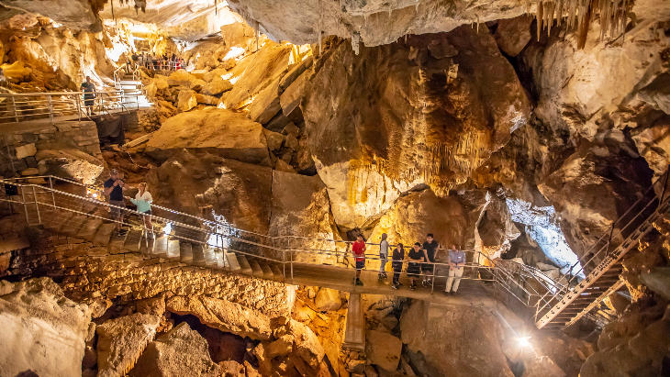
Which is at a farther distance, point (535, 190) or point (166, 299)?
point (535, 190)

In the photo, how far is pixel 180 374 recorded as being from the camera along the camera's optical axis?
608 centimetres

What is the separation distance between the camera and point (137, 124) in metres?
12.8

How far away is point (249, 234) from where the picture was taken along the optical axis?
960cm

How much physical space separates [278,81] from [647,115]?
10.1 m

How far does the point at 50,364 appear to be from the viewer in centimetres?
458

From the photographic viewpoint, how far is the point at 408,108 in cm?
888

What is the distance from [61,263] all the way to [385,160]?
22.4ft

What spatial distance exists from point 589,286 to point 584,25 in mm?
4429

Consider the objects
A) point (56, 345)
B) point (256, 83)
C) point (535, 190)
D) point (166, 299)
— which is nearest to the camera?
point (56, 345)

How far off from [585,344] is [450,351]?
2.57 m

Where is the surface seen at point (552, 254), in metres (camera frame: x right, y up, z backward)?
(7.72, -2.35, -13.34)

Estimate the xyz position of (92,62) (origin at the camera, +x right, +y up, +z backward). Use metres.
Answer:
(-9.57, 4.96, -14.78)

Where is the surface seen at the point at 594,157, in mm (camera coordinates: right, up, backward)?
(5564, 670, -8047)

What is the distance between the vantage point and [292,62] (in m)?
14.4

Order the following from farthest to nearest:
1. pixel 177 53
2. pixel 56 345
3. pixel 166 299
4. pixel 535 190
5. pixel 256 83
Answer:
pixel 177 53, pixel 256 83, pixel 535 190, pixel 166 299, pixel 56 345

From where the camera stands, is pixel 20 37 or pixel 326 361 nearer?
pixel 326 361

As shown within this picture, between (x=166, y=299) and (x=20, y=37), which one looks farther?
(x=20, y=37)

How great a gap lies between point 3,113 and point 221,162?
535 centimetres

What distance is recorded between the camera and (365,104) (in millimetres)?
9727

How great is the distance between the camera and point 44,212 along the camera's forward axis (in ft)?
21.0

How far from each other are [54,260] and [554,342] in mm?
9037

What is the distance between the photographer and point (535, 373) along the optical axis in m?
7.11
